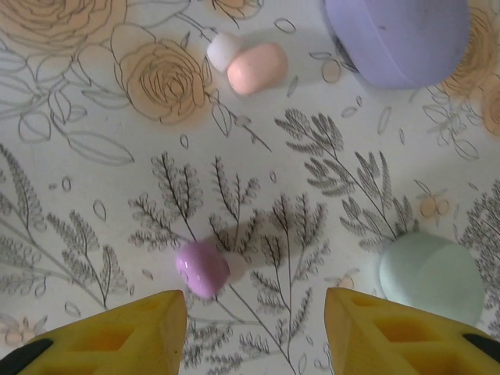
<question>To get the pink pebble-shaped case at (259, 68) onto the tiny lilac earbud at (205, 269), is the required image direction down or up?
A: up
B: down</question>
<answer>B</answer>
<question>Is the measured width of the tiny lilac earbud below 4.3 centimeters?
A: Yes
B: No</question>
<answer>A</answer>
